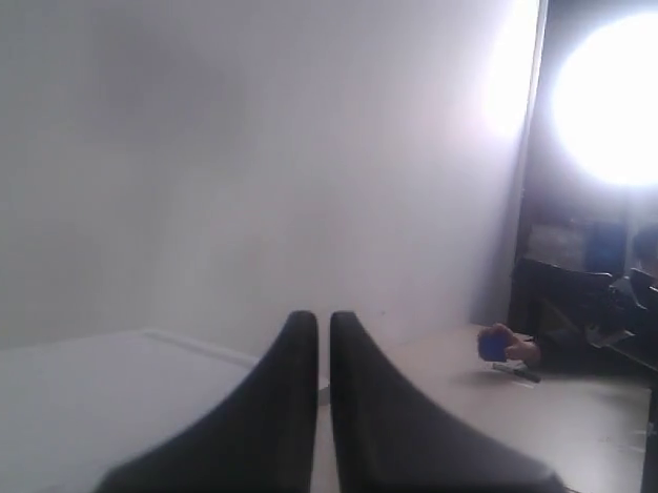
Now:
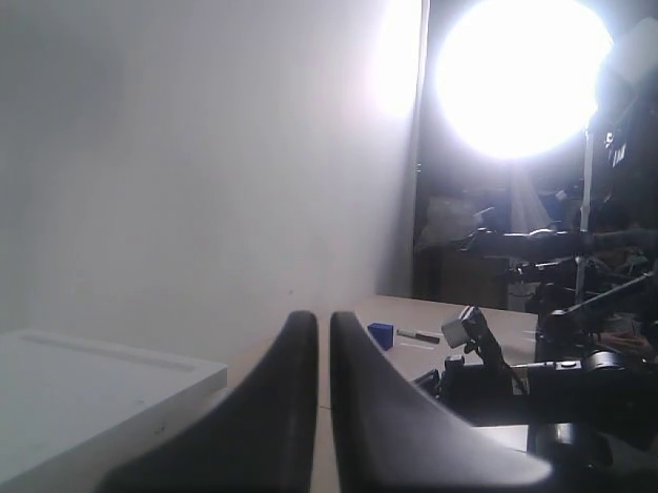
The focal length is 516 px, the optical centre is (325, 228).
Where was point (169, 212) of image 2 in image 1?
[275, 225]
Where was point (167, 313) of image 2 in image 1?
[266, 322]
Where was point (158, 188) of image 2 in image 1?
[267, 201]
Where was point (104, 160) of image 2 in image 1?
[222, 172]
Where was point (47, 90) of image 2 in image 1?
[179, 107]
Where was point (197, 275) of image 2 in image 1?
[295, 287]
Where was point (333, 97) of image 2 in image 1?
[439, 117]
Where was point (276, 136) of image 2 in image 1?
[380, 154]
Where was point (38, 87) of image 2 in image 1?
[172, 104]
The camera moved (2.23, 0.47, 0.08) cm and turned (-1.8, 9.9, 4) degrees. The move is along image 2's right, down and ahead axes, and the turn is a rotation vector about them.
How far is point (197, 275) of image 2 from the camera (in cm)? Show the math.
Match in image 1: (295, 287)
Lens distortion: small
Corrected for the turn = (295, 287) rotated by (1.8, -9.9, -4) degrees = (208, 277)
Parallax in x = 208 - 197 = 11 px
Pixels from centre = 208 - 325 = -117 px
Depth = (focal length * move right - pixels from centre * move ahead) / parallax = (516 * 2.23 - (-117) * 0.08) / 11 = (1150.68 - (-9.36)) / 11 = 1160.04 / 11 = 105.5 cm
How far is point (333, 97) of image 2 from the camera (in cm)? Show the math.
Match in image 1: (439, 117)
Lens distortion: small
Corrected for the turn = (439, 117) rotated by (1.8, -9.9, -4) degrees = (340, 98)
Parallax in x = 340 - 333 = 7 px, too small to triangulate
Depth: about 158.0 cm
